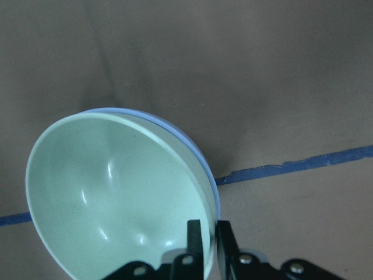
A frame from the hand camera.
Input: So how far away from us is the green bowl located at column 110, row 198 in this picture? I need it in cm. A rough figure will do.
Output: 22 centimetres
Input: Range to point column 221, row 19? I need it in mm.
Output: 197 millimetres
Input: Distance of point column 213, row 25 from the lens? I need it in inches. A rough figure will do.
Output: 8 inches
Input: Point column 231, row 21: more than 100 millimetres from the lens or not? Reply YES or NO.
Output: YES
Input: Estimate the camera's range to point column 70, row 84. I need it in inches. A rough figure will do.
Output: 9 inches
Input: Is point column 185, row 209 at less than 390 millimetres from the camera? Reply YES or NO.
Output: YES
